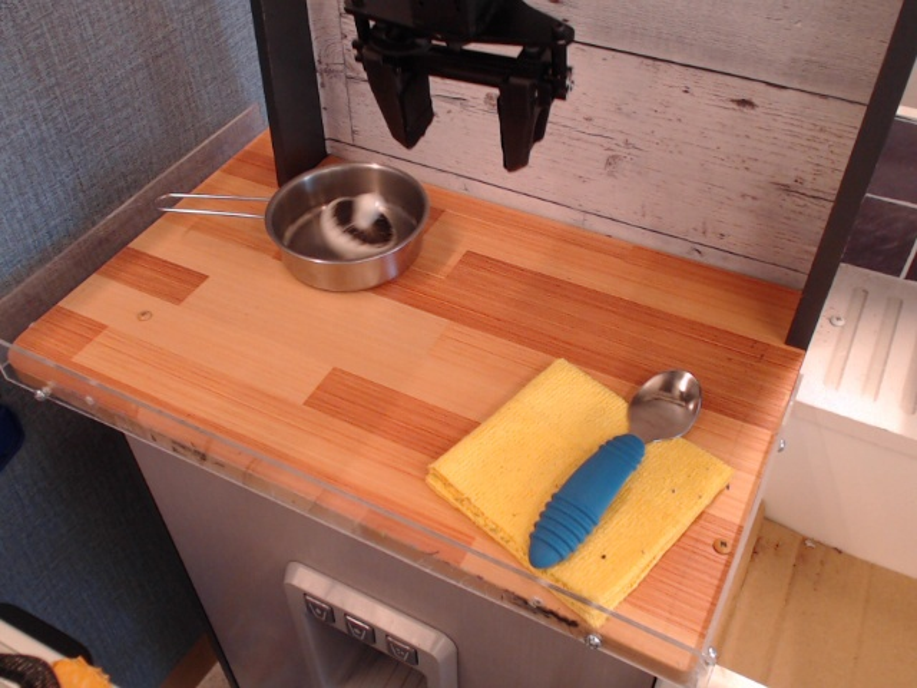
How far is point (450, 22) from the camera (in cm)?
35.1
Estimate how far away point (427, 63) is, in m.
0.381
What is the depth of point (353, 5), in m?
0.377
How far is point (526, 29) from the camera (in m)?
0.353
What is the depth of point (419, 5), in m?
0.351
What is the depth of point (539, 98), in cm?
37.0
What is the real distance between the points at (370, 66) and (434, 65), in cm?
2.9
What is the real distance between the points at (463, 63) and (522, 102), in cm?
3.3
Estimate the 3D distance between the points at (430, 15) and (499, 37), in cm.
3.0
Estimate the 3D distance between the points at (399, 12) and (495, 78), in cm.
4.9
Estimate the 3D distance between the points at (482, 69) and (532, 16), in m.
0.030
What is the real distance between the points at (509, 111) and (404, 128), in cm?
5.9
